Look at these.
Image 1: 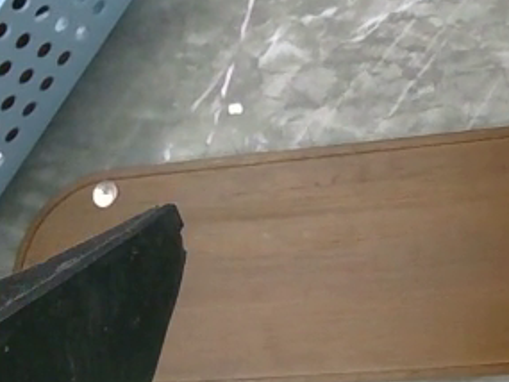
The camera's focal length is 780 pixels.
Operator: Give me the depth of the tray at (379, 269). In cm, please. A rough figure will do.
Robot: 33 cm
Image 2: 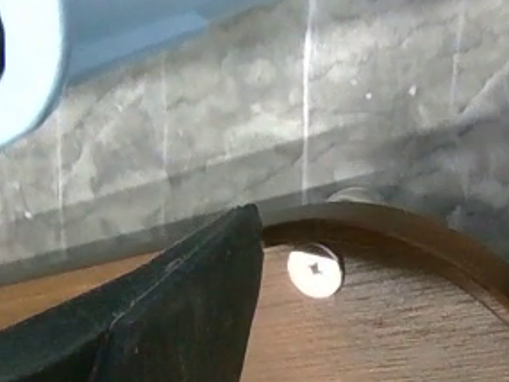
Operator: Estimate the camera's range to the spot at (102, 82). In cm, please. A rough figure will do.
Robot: 21 cm
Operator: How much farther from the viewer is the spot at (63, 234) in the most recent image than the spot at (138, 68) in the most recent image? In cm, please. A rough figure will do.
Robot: 4 cm
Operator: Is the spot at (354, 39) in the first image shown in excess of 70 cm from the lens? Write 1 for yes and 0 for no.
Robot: 0
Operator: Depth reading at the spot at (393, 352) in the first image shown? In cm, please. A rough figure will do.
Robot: 32 cm
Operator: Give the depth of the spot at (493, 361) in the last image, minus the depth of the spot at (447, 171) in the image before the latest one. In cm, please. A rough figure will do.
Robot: -18 cm
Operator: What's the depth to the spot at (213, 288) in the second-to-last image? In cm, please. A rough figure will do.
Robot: 36 cm
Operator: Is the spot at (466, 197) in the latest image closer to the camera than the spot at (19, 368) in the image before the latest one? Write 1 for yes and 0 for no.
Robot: 0
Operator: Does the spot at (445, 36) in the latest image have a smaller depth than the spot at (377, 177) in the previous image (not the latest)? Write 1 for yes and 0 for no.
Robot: 1
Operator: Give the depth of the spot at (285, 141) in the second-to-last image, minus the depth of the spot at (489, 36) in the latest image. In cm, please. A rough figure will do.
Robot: 23 cm
